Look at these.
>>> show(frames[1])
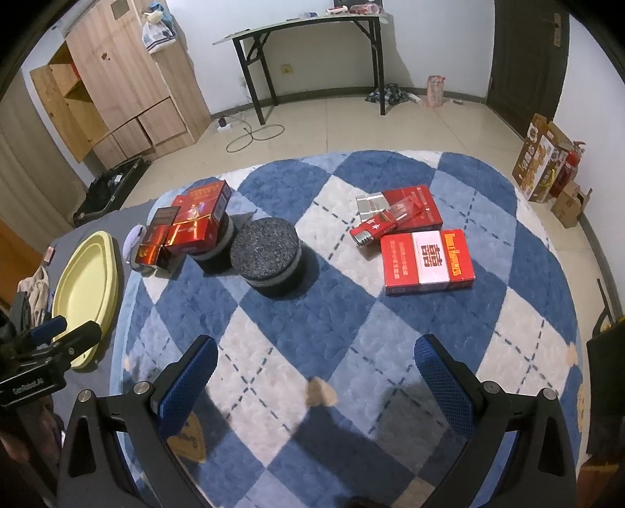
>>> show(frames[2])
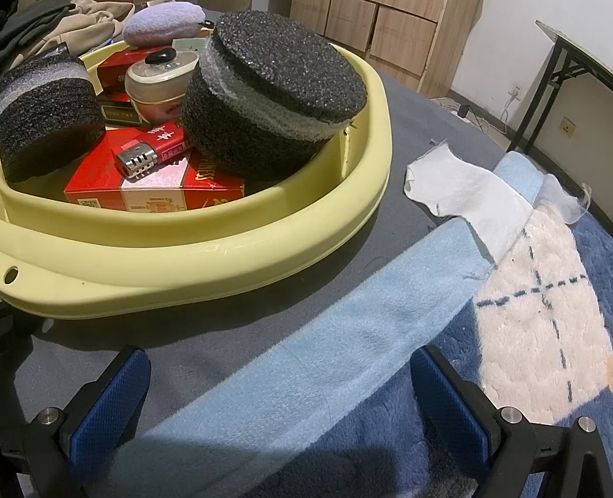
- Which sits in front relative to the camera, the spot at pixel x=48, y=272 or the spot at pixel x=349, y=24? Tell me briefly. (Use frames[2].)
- the spot at pixel x=48, y=272
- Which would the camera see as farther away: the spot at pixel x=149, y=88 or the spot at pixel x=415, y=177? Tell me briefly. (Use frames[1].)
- Probably the spot at pixel x=149, y=88.
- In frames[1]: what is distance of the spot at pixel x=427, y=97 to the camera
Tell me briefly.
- Close to 142.3 centimeters.
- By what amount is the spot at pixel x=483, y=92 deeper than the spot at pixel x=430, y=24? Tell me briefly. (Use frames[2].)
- Close to 33.5 centimeters.
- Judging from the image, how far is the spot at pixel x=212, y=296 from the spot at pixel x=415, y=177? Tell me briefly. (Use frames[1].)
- 31.7 centimeters or so.
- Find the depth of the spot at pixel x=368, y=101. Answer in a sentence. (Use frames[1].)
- It's roughly 157.1 centimeters from the lens.
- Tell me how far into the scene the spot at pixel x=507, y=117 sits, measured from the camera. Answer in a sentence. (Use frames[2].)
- The depth is 151.1 centimeters.
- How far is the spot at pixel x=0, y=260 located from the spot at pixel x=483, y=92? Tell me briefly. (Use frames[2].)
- Estimated: 211.2 centimeters.
